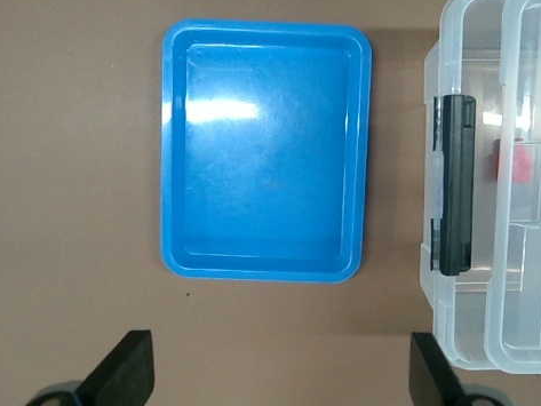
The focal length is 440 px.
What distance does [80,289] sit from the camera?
2.102ft

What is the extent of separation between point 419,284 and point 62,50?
574mm

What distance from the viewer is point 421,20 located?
0.560m

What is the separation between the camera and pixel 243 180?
1.983ft

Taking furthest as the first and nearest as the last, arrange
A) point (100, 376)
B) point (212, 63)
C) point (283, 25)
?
1. point (212, 63)
2. point (283, 25)
3. point (100, 376)

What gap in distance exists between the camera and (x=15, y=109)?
2.013 ft

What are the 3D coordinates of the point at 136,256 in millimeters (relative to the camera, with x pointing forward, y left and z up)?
(629, 183, -74)

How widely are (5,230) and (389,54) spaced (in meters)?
0.573

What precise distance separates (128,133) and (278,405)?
17.13 inches

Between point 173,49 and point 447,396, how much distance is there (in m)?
0.544

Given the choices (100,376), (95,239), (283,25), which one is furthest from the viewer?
(95,239)

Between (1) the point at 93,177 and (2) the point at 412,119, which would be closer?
(2) the point at 412,119

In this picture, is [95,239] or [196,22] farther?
[95,239]

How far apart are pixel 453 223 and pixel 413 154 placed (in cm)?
18.7

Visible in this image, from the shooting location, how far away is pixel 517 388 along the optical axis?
0.618 meters

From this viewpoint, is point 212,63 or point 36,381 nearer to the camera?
point 212,63

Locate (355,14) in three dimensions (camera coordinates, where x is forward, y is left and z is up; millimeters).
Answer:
(565, -111, 247)

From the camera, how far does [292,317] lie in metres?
0.625

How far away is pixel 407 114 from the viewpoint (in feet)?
1.894

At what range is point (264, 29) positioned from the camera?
55.1cm

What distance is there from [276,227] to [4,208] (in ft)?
1.218

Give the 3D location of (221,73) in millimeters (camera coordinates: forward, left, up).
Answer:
(588, 64, 171)

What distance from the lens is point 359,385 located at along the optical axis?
0.632m
